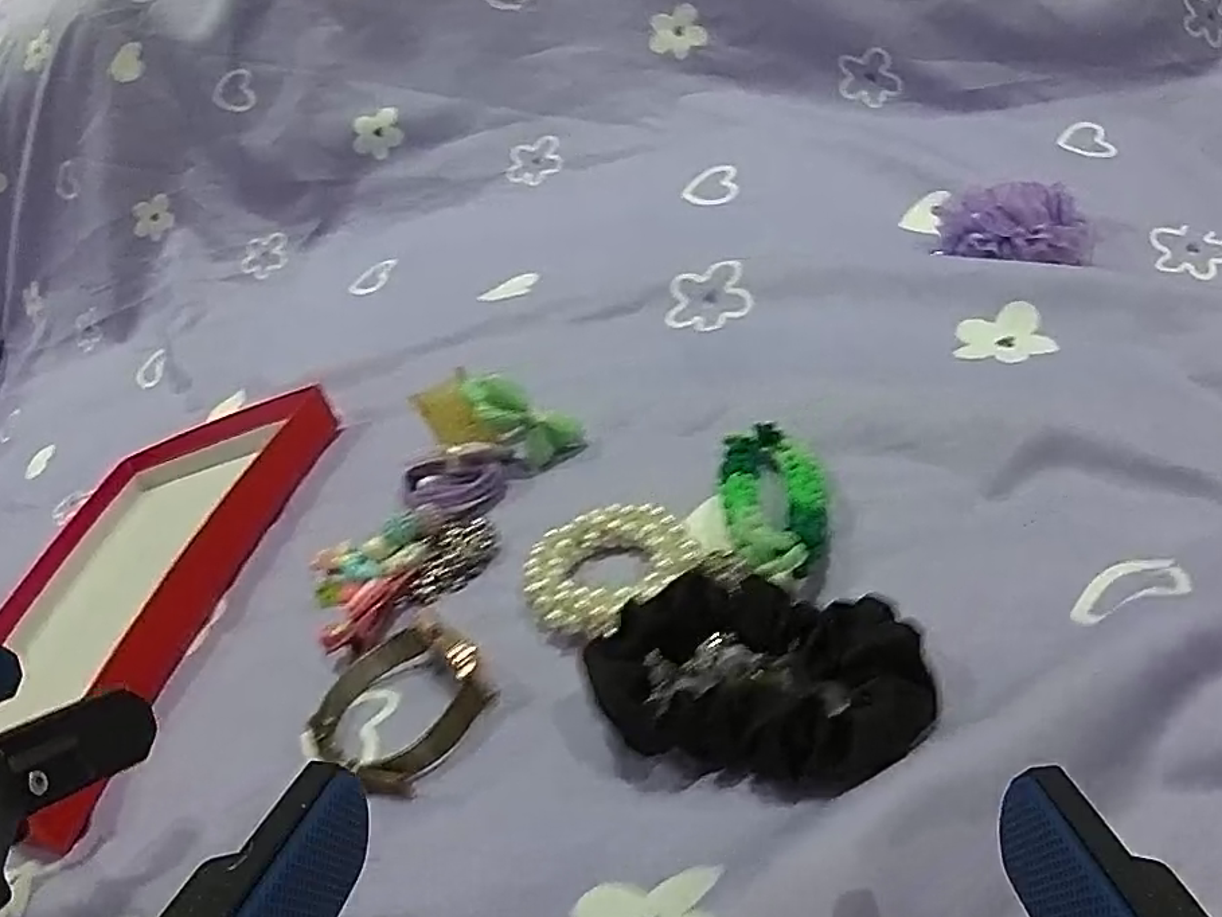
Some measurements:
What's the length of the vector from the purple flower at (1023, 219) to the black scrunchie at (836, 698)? Just about 0.260 m.
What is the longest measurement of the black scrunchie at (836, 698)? 0.092 m, roughly.
